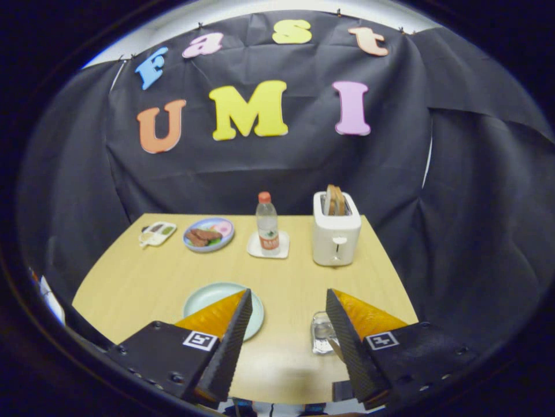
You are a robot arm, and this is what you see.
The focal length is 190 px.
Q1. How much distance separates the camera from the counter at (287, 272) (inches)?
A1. Approximately 20.2 inches.

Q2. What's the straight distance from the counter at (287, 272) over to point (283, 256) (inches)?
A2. Approximately 2.7 inches.

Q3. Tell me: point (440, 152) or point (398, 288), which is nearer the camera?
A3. Point (398, 288).

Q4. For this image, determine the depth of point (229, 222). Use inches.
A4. Approximately 29.0 inches.

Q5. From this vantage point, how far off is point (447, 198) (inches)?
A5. Approximately 21.2 inches.

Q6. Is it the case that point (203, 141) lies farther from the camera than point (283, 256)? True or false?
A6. True.

